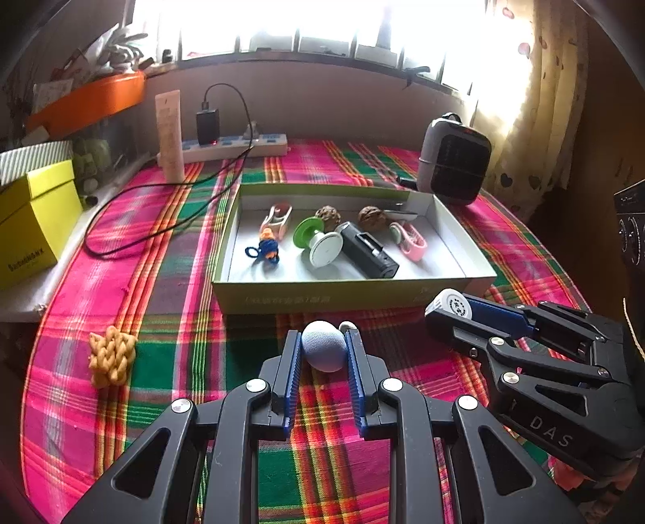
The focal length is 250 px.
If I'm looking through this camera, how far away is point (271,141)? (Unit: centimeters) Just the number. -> 40.7
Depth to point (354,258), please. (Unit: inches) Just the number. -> 8.7
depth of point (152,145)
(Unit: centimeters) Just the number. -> 43.7
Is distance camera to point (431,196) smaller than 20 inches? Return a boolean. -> true
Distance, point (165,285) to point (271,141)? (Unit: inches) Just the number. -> 13.4
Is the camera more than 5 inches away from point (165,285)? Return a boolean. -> true
